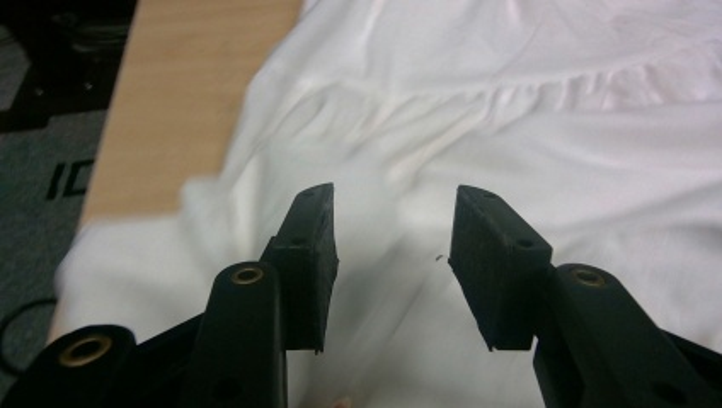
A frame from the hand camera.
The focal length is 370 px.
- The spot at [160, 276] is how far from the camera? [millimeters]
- 195 mm
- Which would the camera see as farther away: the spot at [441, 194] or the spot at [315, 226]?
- the spot at [441, 194]
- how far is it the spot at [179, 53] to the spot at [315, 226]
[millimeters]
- 288 mm
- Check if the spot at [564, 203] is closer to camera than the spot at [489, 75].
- yes
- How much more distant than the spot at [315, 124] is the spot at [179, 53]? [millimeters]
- 44 mm
